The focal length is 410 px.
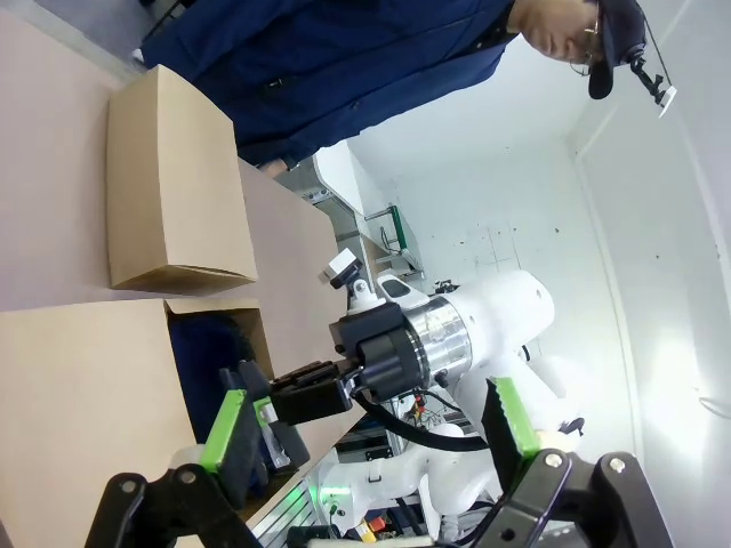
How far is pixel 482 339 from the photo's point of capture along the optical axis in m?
0.399

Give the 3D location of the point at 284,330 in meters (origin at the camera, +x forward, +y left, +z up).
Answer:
(0.758, 0.149, -0.094)

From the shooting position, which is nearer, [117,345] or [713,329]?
[117,345]

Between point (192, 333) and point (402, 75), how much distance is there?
598 mm

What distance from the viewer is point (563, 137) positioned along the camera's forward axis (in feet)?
11.369

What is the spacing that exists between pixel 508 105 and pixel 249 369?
10.861 feet

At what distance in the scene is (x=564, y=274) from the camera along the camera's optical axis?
11.192 ft

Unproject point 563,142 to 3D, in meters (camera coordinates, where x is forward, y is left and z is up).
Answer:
(3.555, -1.926, 1.339)

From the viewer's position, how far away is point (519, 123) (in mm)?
3264

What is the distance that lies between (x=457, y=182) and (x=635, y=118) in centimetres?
179.0

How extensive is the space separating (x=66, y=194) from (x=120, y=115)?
0.122 meters

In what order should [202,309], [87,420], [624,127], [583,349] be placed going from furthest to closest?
[583,349] > [624,127] > [202,309] > [87,420]

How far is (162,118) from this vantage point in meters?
0.383

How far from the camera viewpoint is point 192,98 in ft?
1.481

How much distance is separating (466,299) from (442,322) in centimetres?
4.4

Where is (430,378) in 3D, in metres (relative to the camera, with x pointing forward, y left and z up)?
(0.384, -0.062, -0.094)

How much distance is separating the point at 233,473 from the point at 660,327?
3355 millimetres

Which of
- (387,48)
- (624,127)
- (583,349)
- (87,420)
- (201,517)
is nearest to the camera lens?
(201,517)

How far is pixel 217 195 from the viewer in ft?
1.537

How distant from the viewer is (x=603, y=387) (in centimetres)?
315.1

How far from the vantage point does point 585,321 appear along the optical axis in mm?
3295

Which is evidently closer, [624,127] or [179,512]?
[179,512]

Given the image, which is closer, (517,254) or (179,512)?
(179,512)
